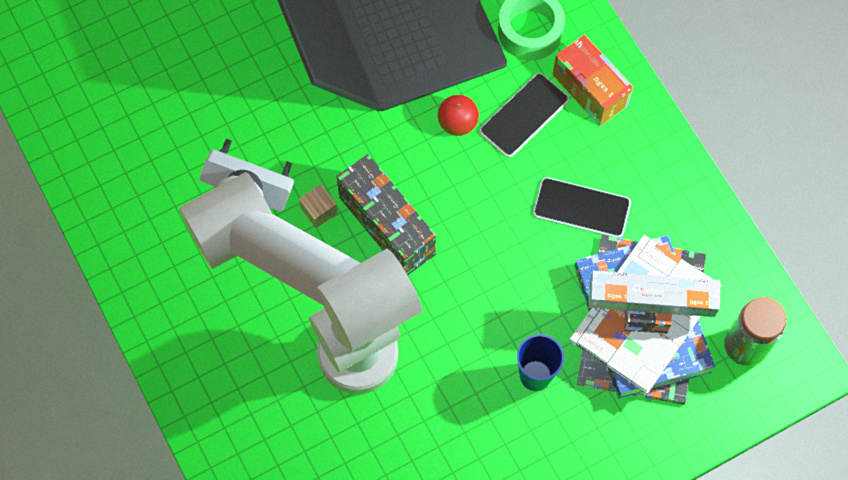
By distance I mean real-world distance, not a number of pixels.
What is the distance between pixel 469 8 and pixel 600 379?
2.205 ft

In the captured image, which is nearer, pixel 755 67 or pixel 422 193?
pixel 422 193

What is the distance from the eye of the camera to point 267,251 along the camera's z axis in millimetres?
2080

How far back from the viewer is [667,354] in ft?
7.951

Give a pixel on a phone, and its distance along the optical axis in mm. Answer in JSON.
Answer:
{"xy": [582, 207], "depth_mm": 2564}

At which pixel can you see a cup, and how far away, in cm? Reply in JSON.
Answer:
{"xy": [539, 361], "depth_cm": 247.7}

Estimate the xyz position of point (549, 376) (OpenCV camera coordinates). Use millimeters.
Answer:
(186, 202, 2365)

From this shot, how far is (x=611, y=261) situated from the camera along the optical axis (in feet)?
8.167

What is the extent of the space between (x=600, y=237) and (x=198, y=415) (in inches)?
27.26

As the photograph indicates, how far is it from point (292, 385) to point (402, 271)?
20.73 inches

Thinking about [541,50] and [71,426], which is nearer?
[541,50]

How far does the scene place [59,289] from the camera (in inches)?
128.90

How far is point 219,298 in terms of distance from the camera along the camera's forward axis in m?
2.519

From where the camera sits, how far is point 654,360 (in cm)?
242.0

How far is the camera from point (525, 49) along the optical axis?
2.627 metres

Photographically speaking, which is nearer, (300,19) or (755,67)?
(300,19)

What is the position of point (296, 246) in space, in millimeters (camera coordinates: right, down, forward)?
(-165, 8, 2067)

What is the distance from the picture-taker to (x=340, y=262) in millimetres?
2045

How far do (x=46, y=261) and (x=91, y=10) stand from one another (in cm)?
77.1
